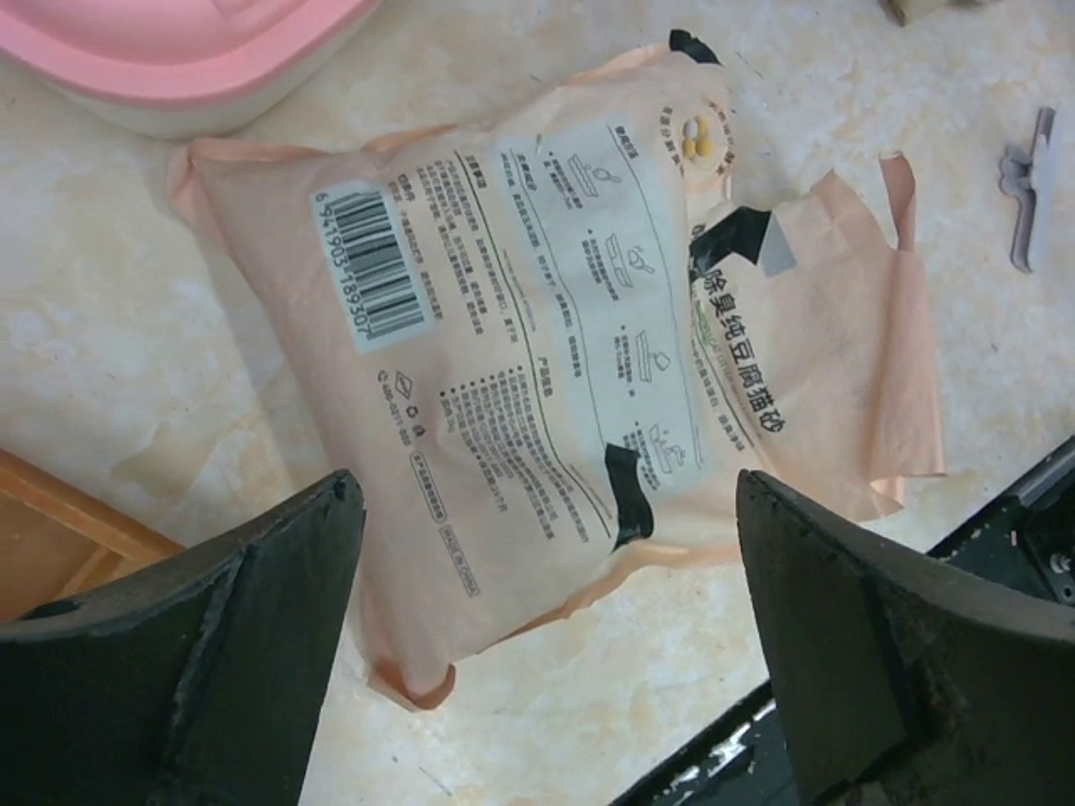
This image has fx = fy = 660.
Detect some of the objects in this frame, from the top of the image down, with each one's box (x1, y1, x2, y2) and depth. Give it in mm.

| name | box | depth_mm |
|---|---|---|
| pink plastic basin | [0, 0, 380, 113] | 225 |
| pink plastic packaging bag | [171, 47, 942, 707] | 274 |
| gray metal clip | [999, 107, 1062, 272] | 479 |

